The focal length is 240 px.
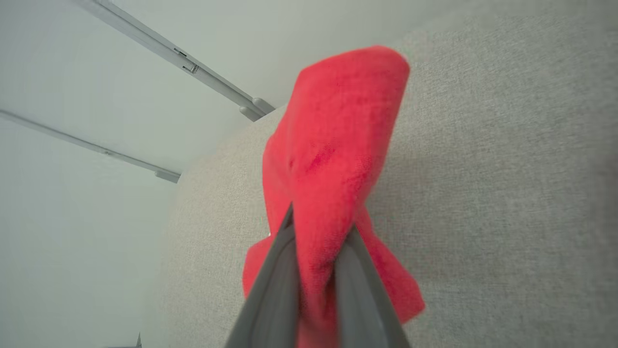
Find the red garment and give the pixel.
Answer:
[338, 145]

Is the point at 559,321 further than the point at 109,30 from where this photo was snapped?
No

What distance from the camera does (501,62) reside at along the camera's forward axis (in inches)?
6.18

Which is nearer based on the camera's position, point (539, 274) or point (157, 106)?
point (539, 274)

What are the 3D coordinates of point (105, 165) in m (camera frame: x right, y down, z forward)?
(-1.093, -0.042, 1.262)

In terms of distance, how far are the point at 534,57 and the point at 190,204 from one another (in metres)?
0.432

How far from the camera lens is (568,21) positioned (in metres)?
0.137

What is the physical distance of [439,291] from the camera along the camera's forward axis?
0.456 feet

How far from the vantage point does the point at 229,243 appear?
27.9cm

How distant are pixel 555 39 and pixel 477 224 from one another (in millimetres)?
125

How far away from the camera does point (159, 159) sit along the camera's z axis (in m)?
1.269

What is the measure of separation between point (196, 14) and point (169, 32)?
0.323ft

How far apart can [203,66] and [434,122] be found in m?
0.680

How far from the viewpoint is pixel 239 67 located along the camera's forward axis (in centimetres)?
65.5

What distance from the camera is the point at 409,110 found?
0.622 ft

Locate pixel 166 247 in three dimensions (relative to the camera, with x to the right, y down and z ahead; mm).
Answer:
(-238, 126, 399)

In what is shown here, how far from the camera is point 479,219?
0.137m

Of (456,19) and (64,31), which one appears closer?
(456,19)
